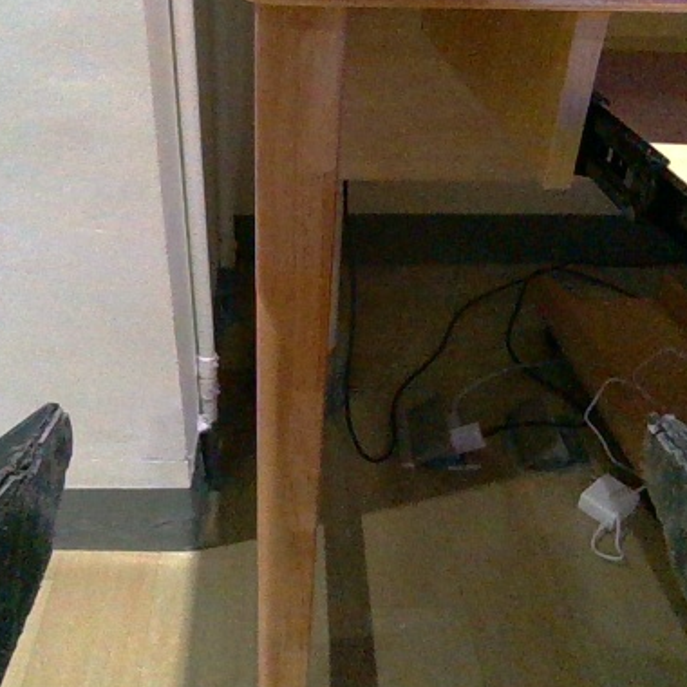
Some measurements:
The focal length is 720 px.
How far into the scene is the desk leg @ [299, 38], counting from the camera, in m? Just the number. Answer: 0.295
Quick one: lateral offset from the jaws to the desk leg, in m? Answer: left 0.006
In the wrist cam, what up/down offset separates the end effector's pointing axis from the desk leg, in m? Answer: up 0.009
